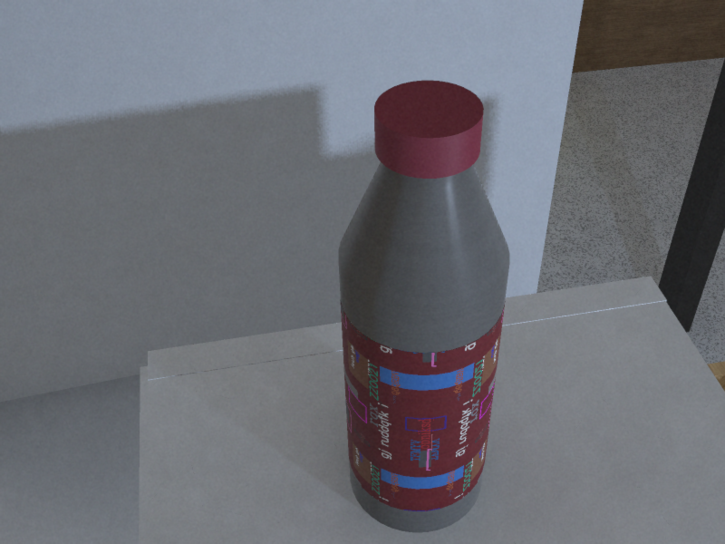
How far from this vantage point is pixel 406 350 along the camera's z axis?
260 mm

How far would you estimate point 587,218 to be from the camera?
215.5 cm

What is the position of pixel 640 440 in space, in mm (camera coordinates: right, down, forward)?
(117, 71, 359)

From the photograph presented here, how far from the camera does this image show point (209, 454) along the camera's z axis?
358mm

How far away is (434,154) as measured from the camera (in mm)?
226

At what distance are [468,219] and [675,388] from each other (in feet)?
0.615

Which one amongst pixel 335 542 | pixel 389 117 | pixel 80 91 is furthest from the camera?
pixel 80 91

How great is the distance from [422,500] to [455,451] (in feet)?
0.092

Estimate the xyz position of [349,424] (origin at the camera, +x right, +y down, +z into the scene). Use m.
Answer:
(-0.005, 0.056, 0.314)

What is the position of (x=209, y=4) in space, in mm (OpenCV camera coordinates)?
(-101, -177, 561)

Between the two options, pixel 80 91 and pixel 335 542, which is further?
pixel 80 91

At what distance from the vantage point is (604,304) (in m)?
0.419

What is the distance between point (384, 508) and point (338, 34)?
37.7 centimetres

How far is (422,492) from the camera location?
1.019 feet

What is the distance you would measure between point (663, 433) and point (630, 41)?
2530 mm

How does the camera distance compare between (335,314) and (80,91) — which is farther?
(335,314)

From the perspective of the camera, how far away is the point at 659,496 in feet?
1.111

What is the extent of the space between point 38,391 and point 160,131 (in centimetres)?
28.5

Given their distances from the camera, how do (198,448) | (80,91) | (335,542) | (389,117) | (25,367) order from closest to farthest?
1. (389,117)
2. (335,542)
3. (198,448)
4. (80,91)
5. (25,367)

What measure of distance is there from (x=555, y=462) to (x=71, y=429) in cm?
49.9

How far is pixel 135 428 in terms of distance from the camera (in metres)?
0.723

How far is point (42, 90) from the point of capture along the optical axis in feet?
1.873
